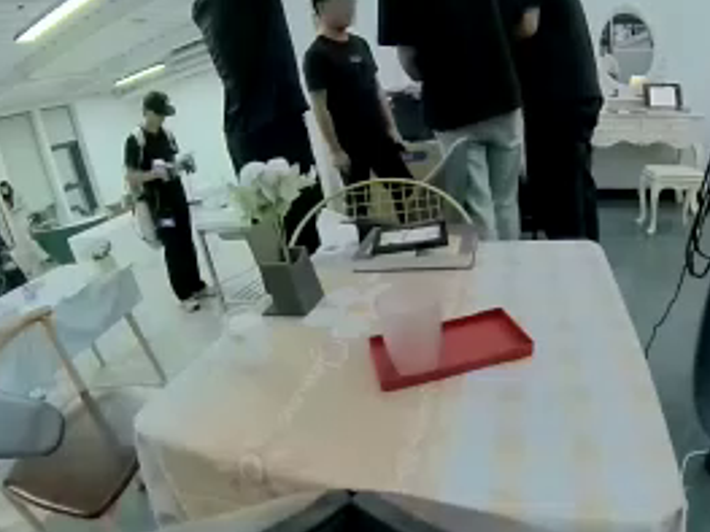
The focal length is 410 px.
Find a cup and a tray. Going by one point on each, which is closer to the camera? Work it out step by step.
Cup: at (408, 314), depth ≈ 45.0 cm
Tray: at (487, 338), depth ≈ 52.0 cm
Compare the depths: 45.0 < 52.0
Closer to the camera: cup
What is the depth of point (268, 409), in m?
0.471
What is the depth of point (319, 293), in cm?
72.5
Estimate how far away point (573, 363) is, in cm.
44.6
